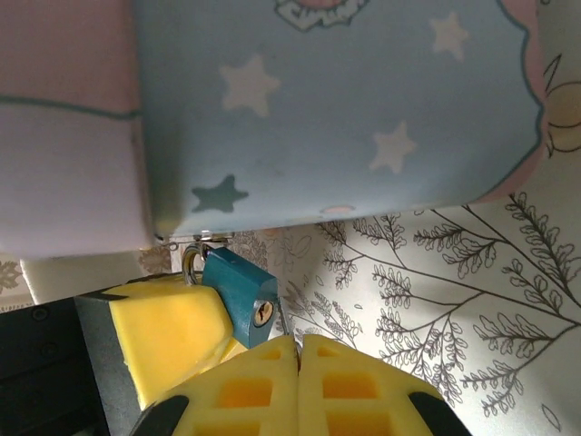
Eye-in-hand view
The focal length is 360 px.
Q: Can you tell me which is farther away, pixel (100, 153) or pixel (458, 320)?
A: pixel (458, 320)
